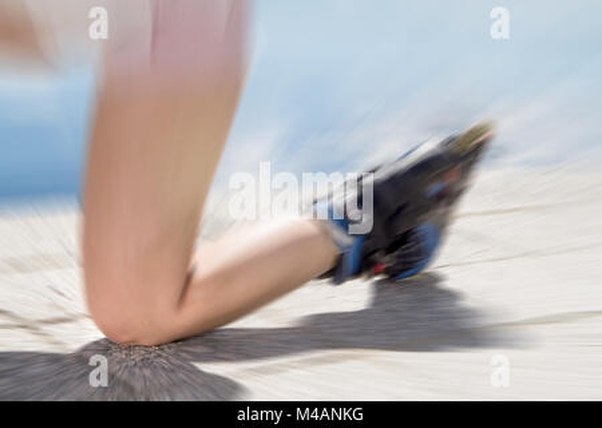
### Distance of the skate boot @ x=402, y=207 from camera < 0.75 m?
no

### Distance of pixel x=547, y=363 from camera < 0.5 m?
no

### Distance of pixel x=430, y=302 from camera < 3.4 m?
yes

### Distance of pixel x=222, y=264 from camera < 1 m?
no

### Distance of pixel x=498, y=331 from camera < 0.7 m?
no

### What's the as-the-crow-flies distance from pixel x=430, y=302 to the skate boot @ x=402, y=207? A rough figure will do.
Close to 0.13 m.

